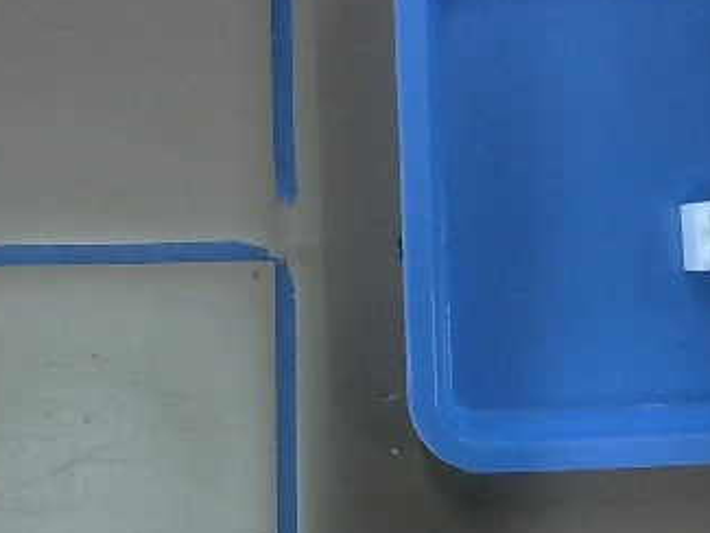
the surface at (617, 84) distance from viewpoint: 20 inches
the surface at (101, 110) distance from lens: 20 inches
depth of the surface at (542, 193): 20 inches
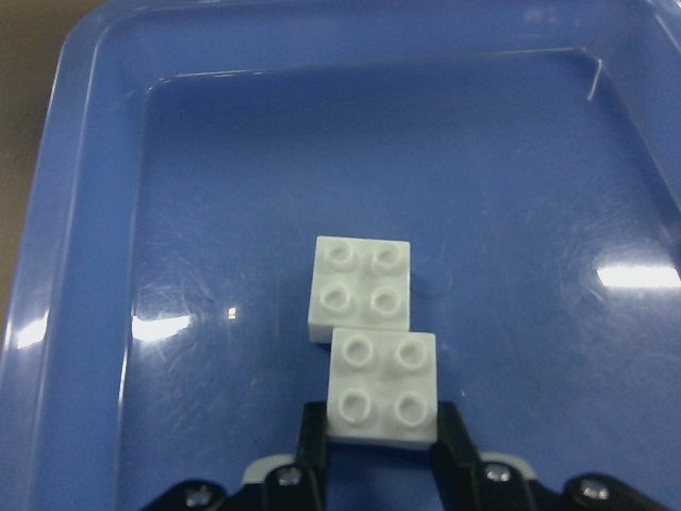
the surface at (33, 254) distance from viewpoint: 6 inches
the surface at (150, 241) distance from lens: 7 inches
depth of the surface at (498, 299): 7 inches
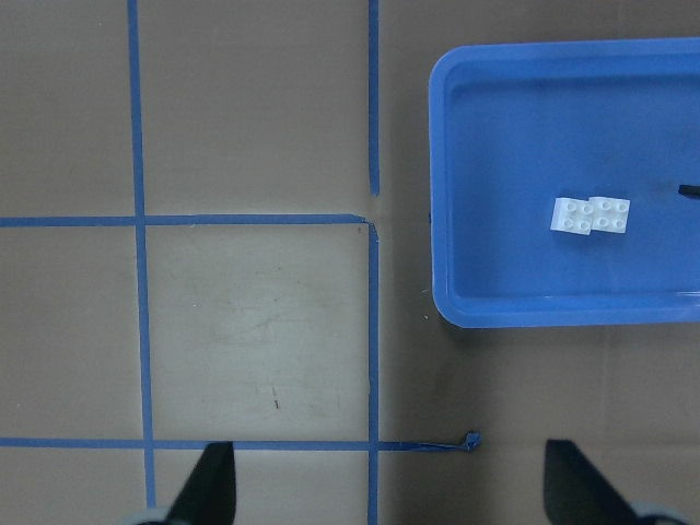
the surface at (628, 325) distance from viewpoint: 20 inches
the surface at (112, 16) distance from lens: 20 inches
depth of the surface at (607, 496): 4 inches
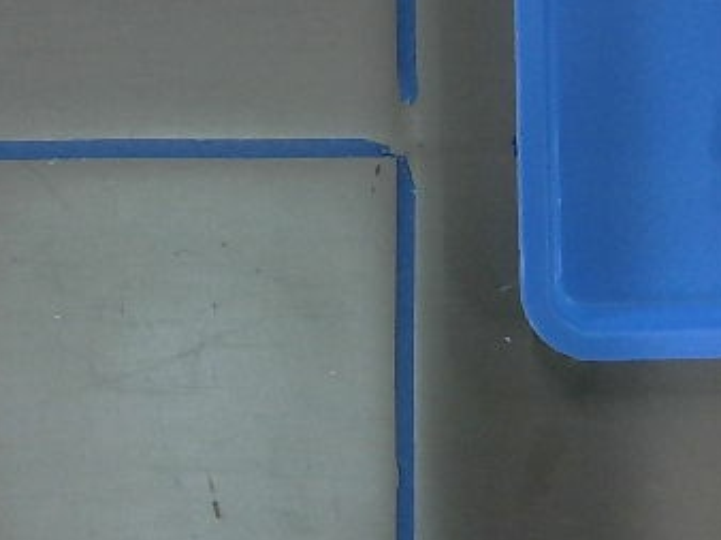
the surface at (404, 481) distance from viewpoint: 21 inches
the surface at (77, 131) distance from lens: 20 inches
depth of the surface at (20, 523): 21 inches
